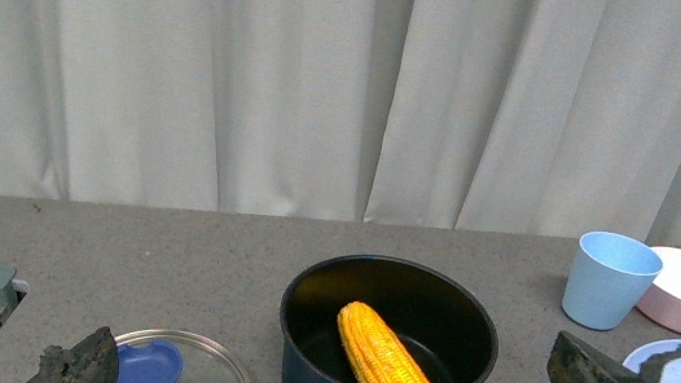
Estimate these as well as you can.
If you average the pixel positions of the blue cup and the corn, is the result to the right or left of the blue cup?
Left

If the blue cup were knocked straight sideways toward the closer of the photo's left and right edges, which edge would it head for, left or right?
Right

